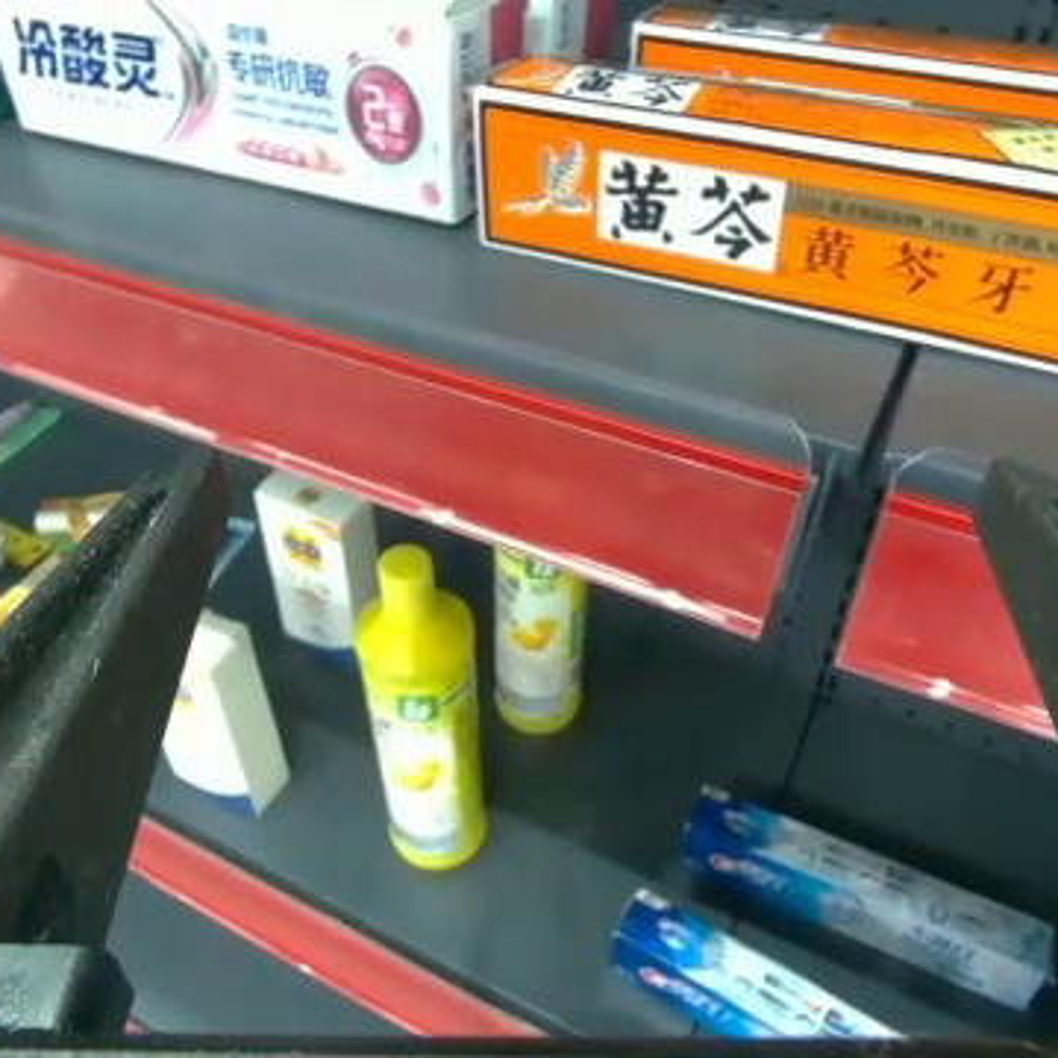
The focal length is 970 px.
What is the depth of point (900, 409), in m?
0.228
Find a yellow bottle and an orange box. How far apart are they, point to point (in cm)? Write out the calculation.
Yellow bottle: at (418, 621), depth ≈ 45.9 cm
Orange box: at (1050, 248), depth ≈ 22.0 cm
Gap in the image plane ≈ 19.9 cm
Depth gap = 45.9 − 22.0 = 23.9 cm
Straight-line distance = √(gap in the image plane² + depth gap²) = √(19.9² + 23.9²) = 31.1 cm
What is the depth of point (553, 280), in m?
0.273
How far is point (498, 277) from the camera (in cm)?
27.5
